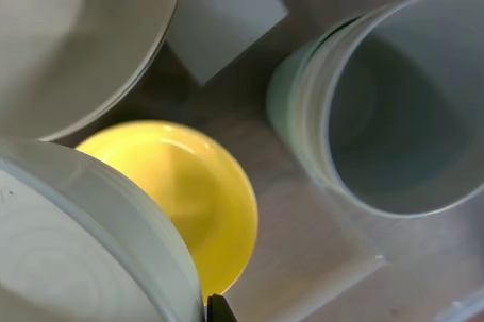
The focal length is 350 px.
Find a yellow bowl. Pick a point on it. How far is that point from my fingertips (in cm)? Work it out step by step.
Where the fingertips would meet: pixel (203, 314), depth ≈ 9.5 cm
Yellow bowl: pixel (168, 157), depth ≈ 22.2 cm
Ahead = object depth - fingertip depth = 22.2 - 9.5 = 12.7 cm
Right of the fingertips ≈ -2.3 cm
Down from the fingertips ≈ -5.6 cm
Distance = √(ahead² + right² + down²) = √(12.7² + (-2.3)² + (-5.6)²) = 14.1 cm
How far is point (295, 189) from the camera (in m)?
0.261
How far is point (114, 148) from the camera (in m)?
0.209
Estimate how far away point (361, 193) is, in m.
0.135
